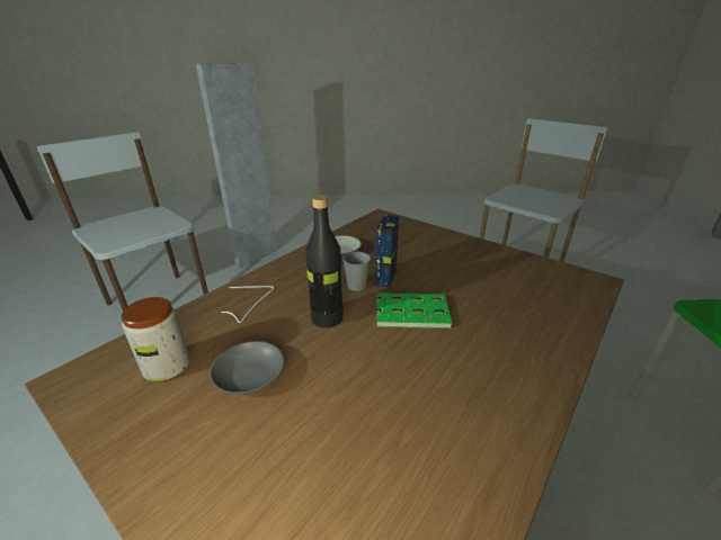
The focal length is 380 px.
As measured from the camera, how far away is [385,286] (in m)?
1.02

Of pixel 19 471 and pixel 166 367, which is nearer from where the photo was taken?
pixel 166 367

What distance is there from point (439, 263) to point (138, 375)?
2.646ft

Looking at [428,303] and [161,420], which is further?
[428,303]

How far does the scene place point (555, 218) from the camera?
1939mm

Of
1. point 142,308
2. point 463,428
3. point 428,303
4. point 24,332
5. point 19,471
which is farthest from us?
point 24,332

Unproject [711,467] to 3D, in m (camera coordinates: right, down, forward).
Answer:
(1.182, 0.666, 1.279)

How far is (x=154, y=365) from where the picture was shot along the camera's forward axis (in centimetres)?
71.1

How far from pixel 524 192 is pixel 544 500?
164.7cm

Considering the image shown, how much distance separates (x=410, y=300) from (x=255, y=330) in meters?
0.38

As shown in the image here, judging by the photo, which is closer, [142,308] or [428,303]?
[142,308]

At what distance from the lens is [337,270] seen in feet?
2.67

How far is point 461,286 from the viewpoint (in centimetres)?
102.4

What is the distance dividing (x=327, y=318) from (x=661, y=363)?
1.67 meters

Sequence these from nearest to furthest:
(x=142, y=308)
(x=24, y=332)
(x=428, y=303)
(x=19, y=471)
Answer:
(x=142, y=308)
(x=428, y=303)
(x=19, y=471)
(x=24, y=332)

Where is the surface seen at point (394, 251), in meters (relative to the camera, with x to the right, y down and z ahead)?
(0.092, -0.050, 1.019)

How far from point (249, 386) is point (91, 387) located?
0.30 m

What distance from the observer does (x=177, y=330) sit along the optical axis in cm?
72.6

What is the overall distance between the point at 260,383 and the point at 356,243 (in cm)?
59.1

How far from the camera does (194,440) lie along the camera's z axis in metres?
0.63

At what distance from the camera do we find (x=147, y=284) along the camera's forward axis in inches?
89.17

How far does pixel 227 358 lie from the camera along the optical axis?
768 millimetres

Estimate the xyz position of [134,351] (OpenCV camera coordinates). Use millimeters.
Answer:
(-417, 151, 701)
